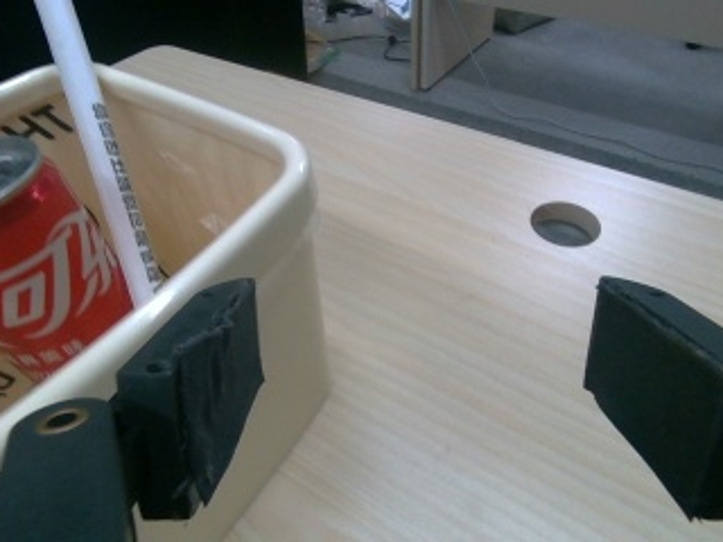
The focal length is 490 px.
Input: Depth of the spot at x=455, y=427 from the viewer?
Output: around 10.1 in
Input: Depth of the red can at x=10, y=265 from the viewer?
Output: around 6.3 in
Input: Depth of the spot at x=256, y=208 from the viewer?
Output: around 6.2 in
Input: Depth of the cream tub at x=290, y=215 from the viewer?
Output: around 6.6 in
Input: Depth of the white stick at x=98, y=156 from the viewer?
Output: around 8.2 in
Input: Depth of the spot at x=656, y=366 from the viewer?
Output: around 3.0 in
